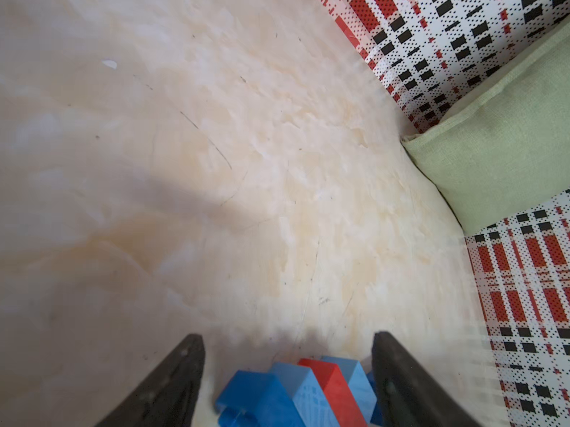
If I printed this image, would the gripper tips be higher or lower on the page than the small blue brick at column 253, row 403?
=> In the image, the gripper tips appear higher than the small blue brick at column 253, row 403.
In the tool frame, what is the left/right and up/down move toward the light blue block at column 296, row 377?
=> Go 5 mm to the right and 53 mm down.
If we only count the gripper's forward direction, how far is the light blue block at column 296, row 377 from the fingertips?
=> The light blue block at column 296, row 377: 19 mm.
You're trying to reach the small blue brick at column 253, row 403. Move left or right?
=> Should be left.
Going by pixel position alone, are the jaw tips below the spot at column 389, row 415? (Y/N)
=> N.
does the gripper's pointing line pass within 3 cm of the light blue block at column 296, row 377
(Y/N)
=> N
